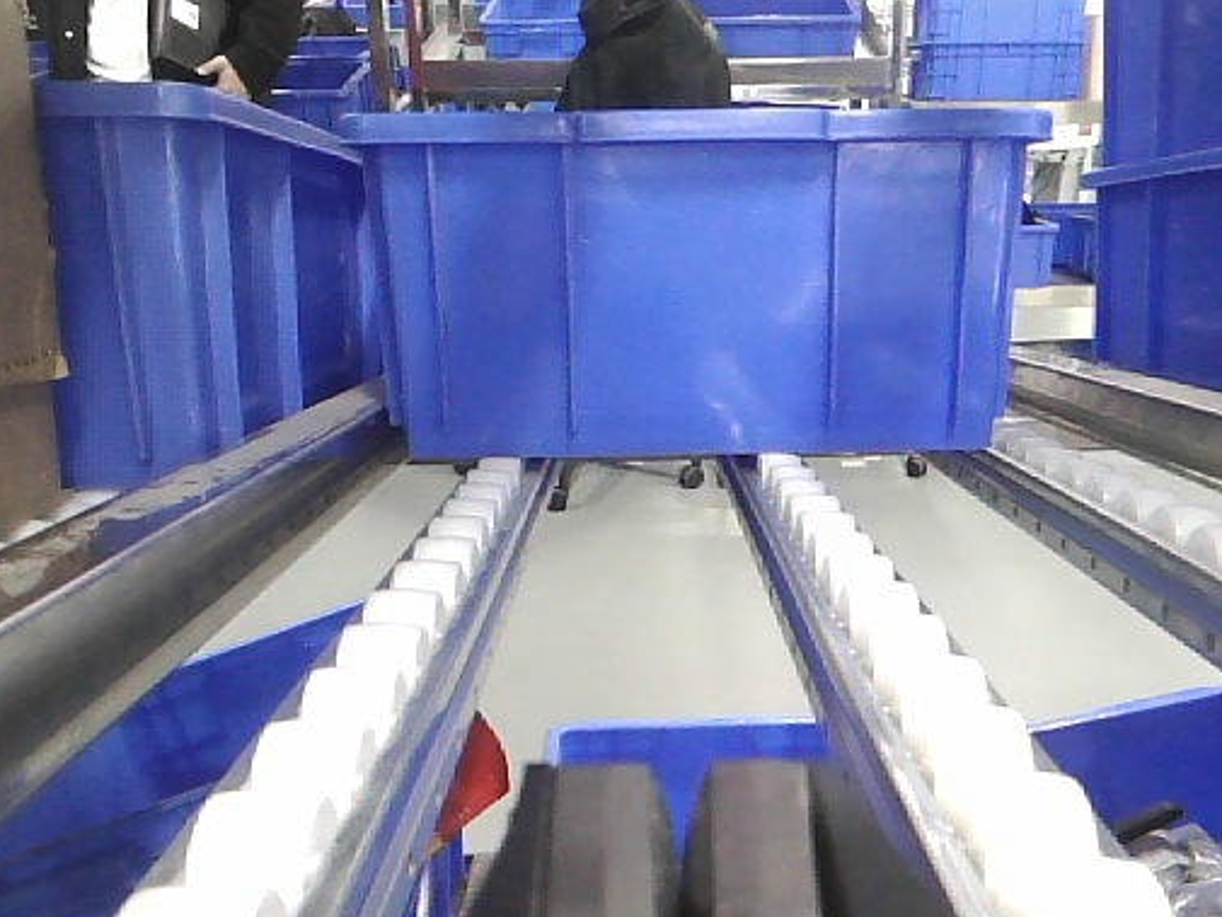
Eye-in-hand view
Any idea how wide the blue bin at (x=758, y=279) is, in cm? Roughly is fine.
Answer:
17cm.
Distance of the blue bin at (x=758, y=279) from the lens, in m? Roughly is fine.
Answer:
0.60m.
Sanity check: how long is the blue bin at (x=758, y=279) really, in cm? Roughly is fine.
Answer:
31cm.
